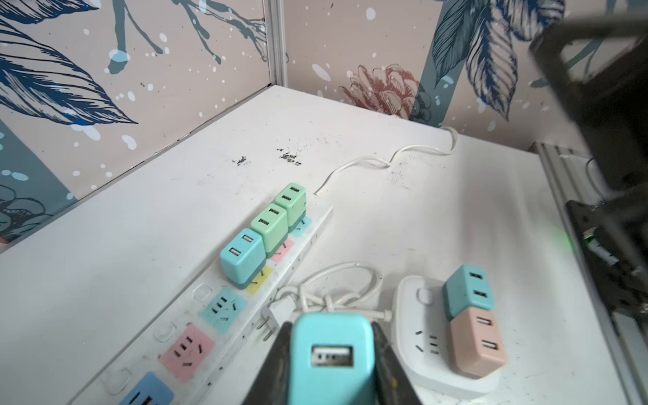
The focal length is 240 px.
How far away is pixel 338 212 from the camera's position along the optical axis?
15.39 inches

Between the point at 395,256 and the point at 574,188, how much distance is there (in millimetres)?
420

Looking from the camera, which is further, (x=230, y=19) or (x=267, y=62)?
(x=267, y=62)

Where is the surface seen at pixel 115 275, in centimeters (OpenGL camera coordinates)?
(-25.3, -8.2, -30.4)

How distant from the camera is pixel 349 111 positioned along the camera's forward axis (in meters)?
0.63

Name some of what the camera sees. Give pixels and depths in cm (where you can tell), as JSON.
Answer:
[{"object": "power strip", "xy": [180, 320], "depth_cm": 24.6}, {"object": "dark teal plug", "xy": [468, 292], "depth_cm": 22.6}, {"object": "white socket block", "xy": [406, 320], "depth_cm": 25.4}, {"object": "pink plug", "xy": [476, 342], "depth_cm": 19.7}, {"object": "coiled white cord", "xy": [329, 301]}]

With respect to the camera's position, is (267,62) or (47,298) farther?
(267,62)

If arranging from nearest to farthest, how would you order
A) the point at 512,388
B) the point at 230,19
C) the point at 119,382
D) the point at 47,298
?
1. the point at 119,382
2. the point at 512,388
3. the point at 47,298
4. the point at 230,19

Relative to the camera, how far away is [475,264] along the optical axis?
338mm

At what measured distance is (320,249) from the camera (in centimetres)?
34.3

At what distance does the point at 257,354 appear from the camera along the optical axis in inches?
10.10

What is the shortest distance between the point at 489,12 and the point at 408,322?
569mm

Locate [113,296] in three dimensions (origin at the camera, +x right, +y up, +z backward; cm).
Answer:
(-24.1, -10.0, -28.8)

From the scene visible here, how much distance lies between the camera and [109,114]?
414 millimetres

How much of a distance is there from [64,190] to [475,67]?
808mm

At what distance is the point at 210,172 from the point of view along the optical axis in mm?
440

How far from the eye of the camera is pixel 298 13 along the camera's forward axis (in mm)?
630

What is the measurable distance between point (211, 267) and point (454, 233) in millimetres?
344
